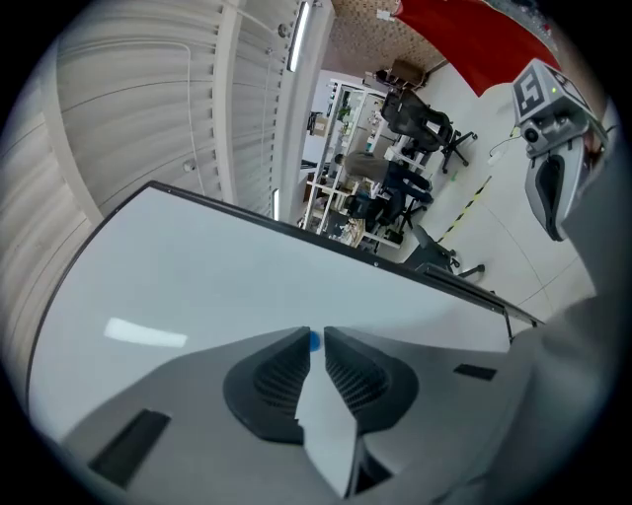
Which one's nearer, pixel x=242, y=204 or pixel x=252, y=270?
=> Pixel x=252, y=270.
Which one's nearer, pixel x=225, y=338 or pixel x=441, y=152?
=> Pixel x=225, y=338.
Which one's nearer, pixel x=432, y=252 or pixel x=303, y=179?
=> Pixel x=432, y=252.
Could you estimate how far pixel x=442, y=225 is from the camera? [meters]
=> 1.80 m.
